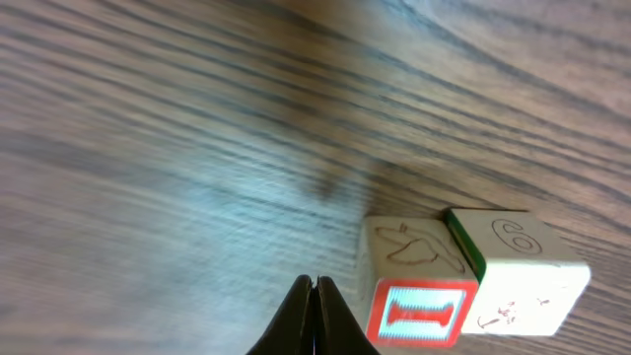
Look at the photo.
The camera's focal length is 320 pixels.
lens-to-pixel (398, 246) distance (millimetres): 102
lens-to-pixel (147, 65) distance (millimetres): 92
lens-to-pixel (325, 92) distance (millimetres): 96
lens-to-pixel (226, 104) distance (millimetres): 98
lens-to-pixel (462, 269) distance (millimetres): 94
